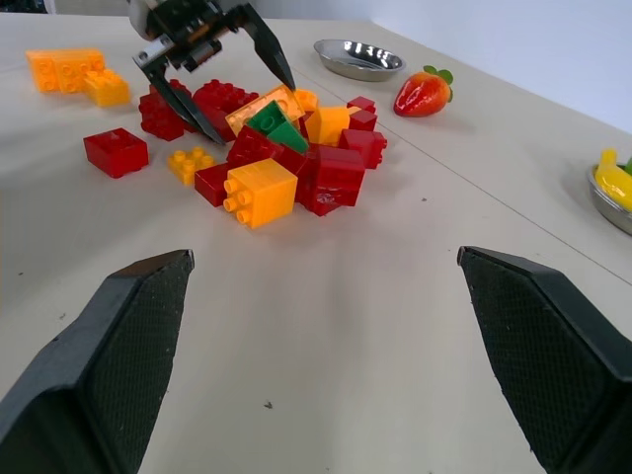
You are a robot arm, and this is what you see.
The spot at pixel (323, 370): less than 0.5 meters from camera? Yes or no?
Yes
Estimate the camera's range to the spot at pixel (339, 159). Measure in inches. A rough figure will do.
Estimated at 10 inches.
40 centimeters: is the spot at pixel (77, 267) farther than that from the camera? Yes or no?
No
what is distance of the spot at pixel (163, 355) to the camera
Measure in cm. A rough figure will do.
I'd estimate 8 centimeters.
